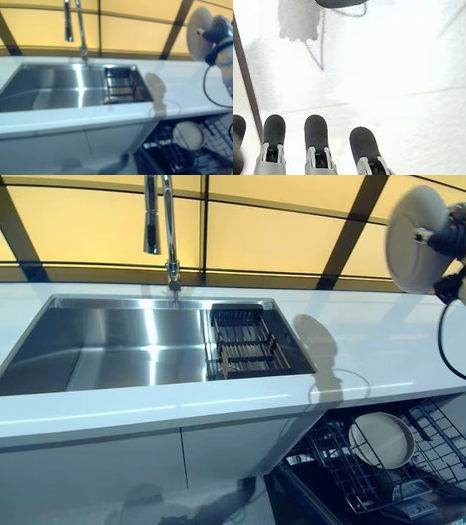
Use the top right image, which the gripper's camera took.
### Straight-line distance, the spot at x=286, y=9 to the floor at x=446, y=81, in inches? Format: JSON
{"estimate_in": 14}

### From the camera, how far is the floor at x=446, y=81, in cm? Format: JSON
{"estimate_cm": 57}

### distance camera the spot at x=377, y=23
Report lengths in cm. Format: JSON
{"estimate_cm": 56}

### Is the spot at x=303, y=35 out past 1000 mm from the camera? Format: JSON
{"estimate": false}

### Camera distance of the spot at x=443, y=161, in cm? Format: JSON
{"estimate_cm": 59}

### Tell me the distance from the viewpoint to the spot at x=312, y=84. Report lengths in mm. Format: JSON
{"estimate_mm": 586}

